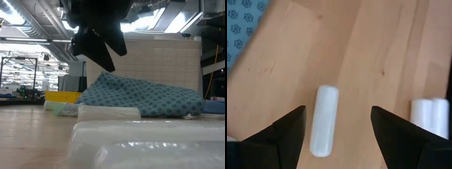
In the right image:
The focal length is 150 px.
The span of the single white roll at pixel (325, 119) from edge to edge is 3 centimeters.
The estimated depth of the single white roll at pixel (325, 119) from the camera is 19 centimeters.
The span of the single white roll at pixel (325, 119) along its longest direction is 9 centimeters.
